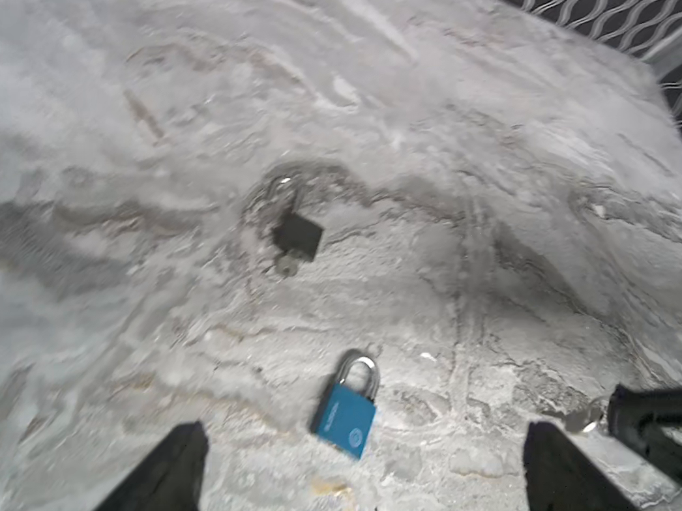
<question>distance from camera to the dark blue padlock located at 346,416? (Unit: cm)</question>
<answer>29.8 centimetres</answer>
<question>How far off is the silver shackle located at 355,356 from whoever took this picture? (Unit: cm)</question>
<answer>33.2 centimetres</answer>
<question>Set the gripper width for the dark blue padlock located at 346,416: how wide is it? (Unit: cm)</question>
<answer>3.6 centimetres</answer>
